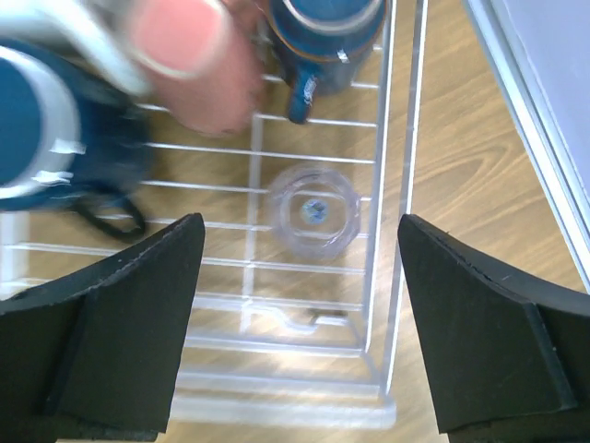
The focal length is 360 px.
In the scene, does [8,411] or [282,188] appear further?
[282,188]

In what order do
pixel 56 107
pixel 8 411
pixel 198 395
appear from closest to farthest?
pixel 8 411 < pixel 56 107 < pixel 198 395

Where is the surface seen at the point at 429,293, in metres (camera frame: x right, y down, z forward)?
(0.042, 0.021, 0.116)

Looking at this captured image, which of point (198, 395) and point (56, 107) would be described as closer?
point (56, 107)

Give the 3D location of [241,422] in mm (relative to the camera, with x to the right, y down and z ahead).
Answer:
(-49, 162, 297)

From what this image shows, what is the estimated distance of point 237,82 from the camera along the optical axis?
0.189 metres

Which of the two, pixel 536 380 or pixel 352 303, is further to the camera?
pixel 352 303

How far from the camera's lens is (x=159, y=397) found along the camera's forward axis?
108mm

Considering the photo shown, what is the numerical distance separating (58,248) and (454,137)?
351mm

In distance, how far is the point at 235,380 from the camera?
0.299 m

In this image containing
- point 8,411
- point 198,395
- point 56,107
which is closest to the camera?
point 8,411

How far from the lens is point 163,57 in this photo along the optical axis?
15.9 cm

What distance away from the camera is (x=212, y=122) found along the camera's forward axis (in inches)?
8.33

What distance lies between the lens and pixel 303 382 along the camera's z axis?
302mm

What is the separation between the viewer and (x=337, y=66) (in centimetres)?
19.9

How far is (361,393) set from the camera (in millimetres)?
303

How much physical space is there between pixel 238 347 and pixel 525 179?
289 millimetres

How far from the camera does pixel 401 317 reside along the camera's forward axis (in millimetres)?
310

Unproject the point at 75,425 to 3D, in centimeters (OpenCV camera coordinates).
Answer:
(-4.4, 3.9, 7.0)

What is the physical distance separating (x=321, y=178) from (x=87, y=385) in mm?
247

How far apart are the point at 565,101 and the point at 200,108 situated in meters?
0.305

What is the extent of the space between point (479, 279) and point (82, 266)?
313mm
